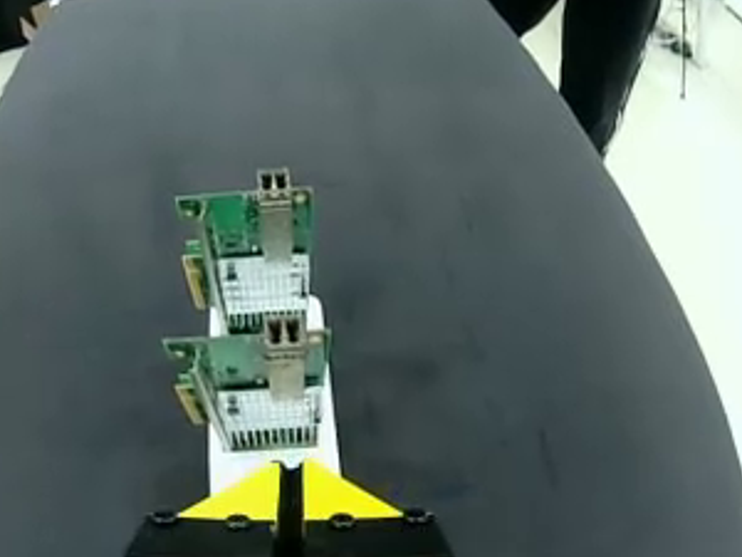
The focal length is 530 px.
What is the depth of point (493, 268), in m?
0.394
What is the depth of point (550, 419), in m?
0.320
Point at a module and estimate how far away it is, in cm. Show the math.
Location: (248, 258)
Edge pixels: (183, 260), (310, 244)
Size in the image = sqrt((310 - 183)^2 + (260 - 244)^2) = 128 px
True size ≈ 6.9 cm
Depth = focal length * true size / size in the image = 530 * 6.9 / 128 = 28.6 cm
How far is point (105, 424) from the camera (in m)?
0.324
